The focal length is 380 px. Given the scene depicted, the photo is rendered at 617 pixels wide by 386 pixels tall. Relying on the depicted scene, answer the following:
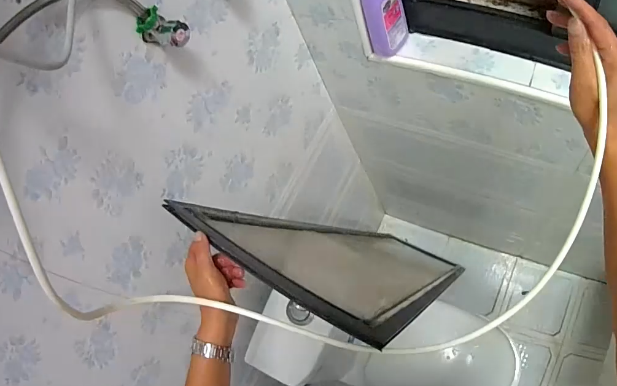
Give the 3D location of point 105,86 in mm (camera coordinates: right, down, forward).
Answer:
(-271, -125, 425)

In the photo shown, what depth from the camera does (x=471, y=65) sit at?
595 millimetres

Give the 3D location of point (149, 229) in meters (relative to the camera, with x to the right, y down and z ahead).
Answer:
(-0.268, 0.063, 0.591)

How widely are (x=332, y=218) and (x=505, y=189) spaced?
1.741 feet

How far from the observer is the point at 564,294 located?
118.3 cm

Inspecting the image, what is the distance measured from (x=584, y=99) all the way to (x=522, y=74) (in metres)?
0.327

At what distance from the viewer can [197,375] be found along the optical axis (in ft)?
1.385

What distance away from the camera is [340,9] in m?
0.602

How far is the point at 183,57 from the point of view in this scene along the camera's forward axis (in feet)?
1.697

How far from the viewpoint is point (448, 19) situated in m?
0.634

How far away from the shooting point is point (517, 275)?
134.4 cm

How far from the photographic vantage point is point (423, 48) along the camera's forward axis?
0.637m

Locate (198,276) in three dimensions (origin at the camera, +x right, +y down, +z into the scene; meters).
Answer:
(-0.147, 0.109, 0.472)

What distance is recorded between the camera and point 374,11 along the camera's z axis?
57.1 centimetres
